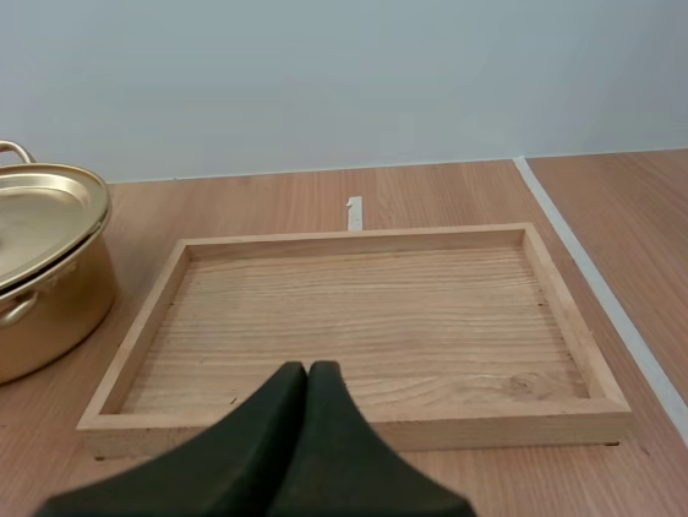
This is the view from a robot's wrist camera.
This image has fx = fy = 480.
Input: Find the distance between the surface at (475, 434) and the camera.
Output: ~22.4 centimeters.
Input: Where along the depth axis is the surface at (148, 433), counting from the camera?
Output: ~23.3 centimeters.
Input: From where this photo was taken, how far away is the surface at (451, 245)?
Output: ~34.2 centimeters.
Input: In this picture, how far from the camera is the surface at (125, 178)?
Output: ~50.0 centimeters.
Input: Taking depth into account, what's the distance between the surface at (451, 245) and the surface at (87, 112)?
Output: ~36.4 centimeters.
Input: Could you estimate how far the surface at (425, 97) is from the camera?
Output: ~43.7 centimeters.
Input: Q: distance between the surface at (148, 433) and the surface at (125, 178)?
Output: ~34.2 centimeters.
